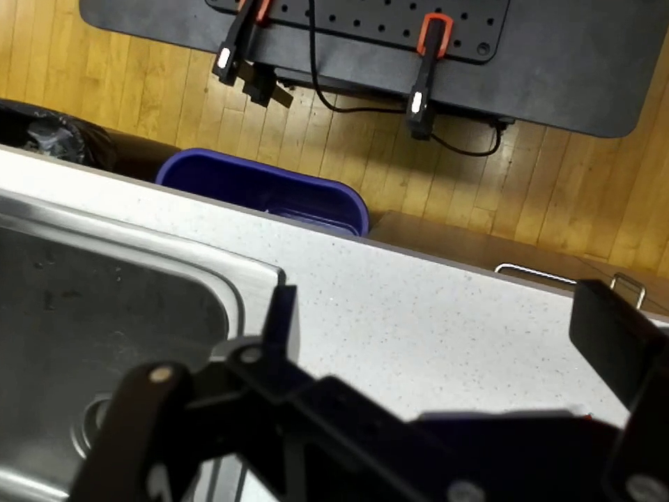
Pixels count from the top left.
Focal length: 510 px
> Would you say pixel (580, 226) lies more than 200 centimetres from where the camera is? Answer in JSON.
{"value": false}
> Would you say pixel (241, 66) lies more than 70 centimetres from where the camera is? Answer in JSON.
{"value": false}
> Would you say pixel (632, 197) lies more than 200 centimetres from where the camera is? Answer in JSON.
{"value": false}
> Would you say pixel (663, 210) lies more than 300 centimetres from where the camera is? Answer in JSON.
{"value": false}
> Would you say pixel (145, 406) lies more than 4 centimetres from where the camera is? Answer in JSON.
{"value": true}
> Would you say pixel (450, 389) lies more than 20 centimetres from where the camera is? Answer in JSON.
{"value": true}
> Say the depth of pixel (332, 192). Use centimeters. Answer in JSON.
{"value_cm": 87.8}
